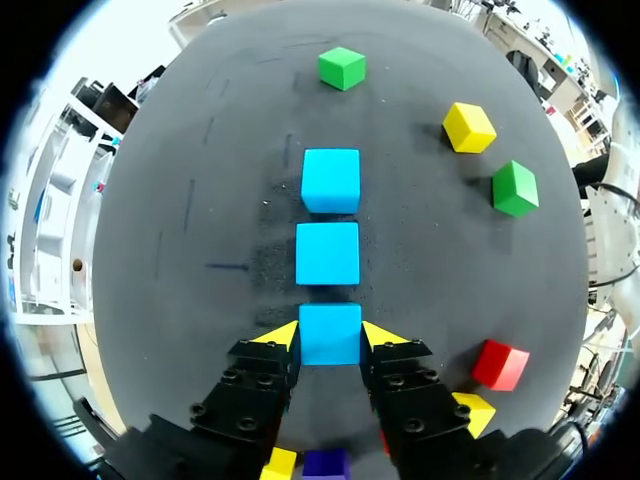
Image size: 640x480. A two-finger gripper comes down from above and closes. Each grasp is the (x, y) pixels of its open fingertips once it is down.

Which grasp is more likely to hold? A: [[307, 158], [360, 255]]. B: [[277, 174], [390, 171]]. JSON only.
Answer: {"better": "B", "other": "blocked"}

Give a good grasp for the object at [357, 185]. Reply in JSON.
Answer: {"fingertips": [[292, 189], [374, 188]]}

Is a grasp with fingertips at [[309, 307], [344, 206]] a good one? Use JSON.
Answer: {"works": false, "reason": "blocked"}

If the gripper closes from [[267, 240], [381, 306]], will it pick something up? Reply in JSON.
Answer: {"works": true}

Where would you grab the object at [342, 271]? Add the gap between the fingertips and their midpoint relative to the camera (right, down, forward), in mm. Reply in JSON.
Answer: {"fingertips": [[285, 257], [374, 256]], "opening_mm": 52, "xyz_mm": [0, 7, 122]}

